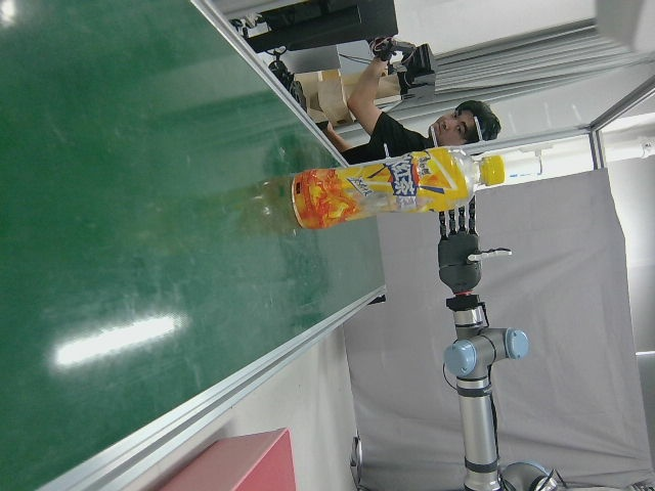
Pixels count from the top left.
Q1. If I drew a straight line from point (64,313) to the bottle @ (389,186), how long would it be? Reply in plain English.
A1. Going straight from point (64,313) to the bottle @ (389,186) covers 384 millimeters.

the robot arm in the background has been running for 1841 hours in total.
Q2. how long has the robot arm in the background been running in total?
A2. 1841 hours

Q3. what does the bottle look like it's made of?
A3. it looks like clear plastic.

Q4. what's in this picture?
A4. a drink bottle on a glossy green table, with a robot arm and a person in the background.

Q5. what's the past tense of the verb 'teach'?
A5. taught

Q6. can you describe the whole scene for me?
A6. the view is turned on its side, and a bottle with a yellow and orange label stands on a shiny green tabletop. behind it there's a robot arm with a dark hand in front of grey curtains, and a person in a black top is nearby. part of a red box-like object shows at the bottom edge.

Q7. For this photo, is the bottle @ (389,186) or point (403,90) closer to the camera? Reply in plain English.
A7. Comparing how far the bottle @ (389,186) and point (403,90) are from the camera, the nearer is the bottle @ (389,186).

